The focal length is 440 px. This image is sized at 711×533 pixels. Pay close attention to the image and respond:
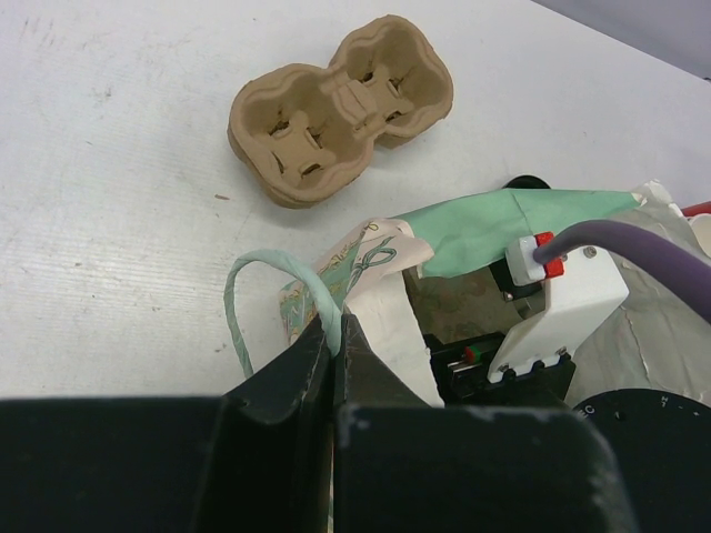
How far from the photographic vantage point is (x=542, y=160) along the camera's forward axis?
529 mm

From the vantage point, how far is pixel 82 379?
1.059 ft

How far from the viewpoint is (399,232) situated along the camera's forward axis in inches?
6.81

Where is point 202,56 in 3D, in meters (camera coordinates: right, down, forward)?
(-0.138, -0.197, 0.397)

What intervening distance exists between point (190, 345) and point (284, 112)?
0.21m

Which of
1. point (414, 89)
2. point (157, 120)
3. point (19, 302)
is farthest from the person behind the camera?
point (414, 89)

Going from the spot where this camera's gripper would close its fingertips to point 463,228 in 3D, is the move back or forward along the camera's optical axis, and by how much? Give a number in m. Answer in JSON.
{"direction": "forward", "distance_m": 0.037}

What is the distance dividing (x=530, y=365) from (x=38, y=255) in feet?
1.15

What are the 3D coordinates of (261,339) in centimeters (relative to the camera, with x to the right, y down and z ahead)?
(-7.9, 5.8, 37.5)

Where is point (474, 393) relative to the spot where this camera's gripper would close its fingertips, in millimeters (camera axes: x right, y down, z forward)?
(65, 43, 65)

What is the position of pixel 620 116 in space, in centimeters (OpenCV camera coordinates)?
(37.0, -21.5, 59.8)

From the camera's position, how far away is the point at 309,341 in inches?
4.39

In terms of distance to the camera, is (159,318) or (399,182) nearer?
(159,318)

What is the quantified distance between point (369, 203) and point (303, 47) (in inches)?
6.73

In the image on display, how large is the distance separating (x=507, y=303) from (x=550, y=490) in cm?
20.1

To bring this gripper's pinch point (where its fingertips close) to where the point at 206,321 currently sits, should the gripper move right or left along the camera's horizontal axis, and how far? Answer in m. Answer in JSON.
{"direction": "left", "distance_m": 0.117}

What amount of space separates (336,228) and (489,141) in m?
0.22

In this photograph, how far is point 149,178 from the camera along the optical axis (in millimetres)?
363

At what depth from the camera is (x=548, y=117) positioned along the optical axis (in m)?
0.55

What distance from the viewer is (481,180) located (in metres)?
0.49

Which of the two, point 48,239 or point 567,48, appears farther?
point 567,48

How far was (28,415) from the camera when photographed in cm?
3.3

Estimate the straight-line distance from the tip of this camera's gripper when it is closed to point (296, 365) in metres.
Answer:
0.06

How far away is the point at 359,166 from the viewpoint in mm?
360

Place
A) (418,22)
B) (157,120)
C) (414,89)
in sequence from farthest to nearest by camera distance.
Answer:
(418,22) → (414,89) → (157,120)

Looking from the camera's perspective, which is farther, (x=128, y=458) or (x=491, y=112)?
(x=491, y=112)

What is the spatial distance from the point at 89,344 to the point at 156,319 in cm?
5.0
